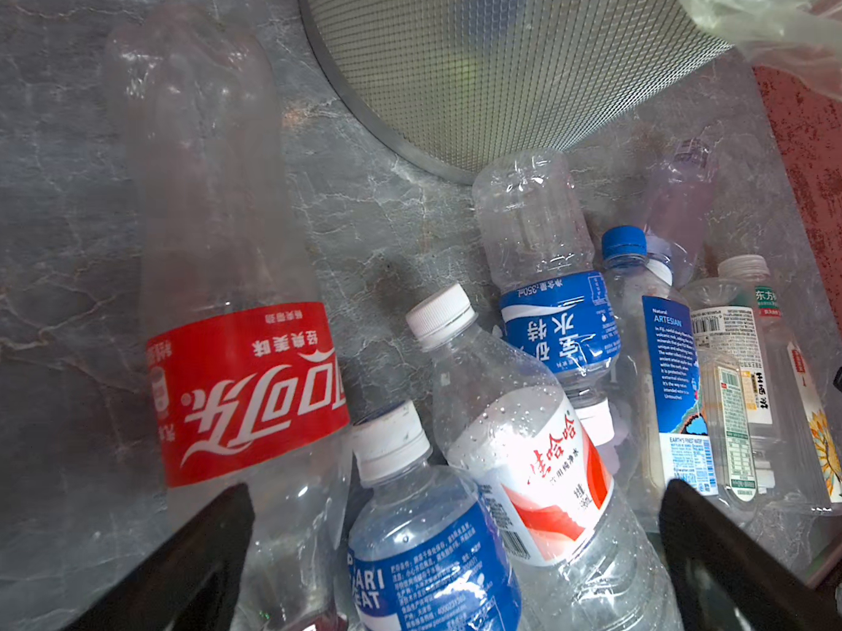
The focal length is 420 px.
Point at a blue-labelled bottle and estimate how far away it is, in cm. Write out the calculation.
Position in the image: (433, 582)
Opposite edges: (348, 568), (487, 513)
Size in the image = √((487 - 348)² + (568 - 513)²) = 149 px
True size ≈ 5.5 cm
Depth = focal length × true size / size in the image = 420 × 5.5 / 149 = 15.5 cm
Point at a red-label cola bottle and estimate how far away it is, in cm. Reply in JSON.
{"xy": [241, 355], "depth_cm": 13.4}
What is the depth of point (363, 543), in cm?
15.4
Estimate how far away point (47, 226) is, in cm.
16.4
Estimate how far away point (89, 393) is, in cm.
15.8
